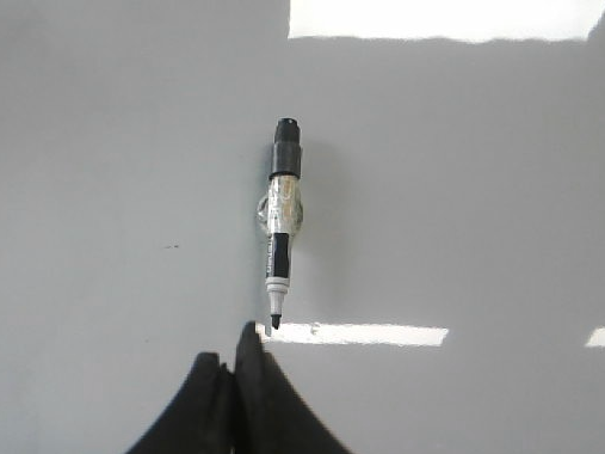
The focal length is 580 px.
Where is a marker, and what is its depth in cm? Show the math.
Location: (282, 208)
Opposite edges: (279, 121), (282, 304)
Size in the image = √((282 − 279)² + (304 − 121)²) = 183 px
Real size ≈ 11.9 cm
Depth = focal length × real size / size in the image = 580 × 11.9 / 183 = 37.7 cm
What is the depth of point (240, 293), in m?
0.377
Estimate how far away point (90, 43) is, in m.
0.414
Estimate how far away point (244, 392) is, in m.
0.110
